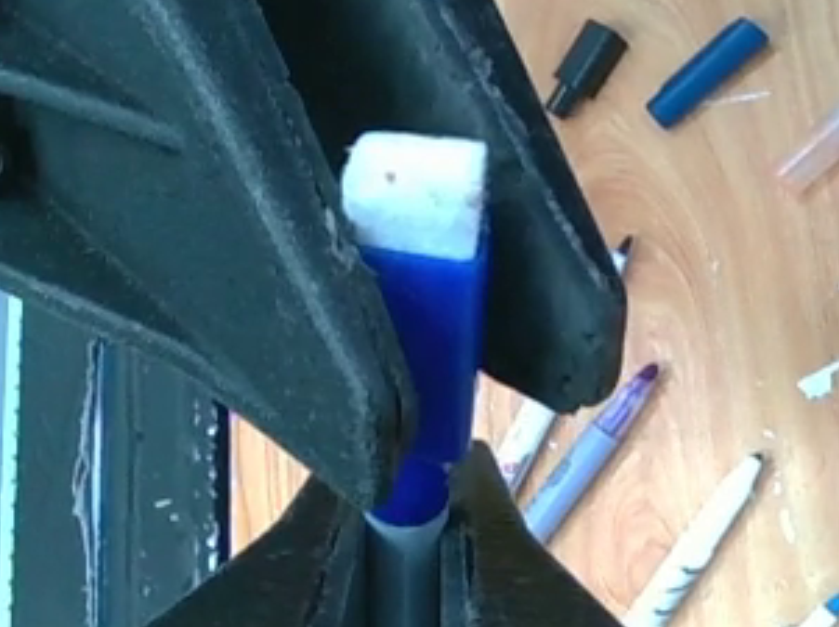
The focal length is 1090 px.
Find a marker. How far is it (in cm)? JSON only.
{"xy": [586, 458], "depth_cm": 33.4}
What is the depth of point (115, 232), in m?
0.117
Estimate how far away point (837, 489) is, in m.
0.302
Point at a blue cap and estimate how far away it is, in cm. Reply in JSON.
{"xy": [740, 40], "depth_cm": 33.3}
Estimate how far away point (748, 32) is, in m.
0.331
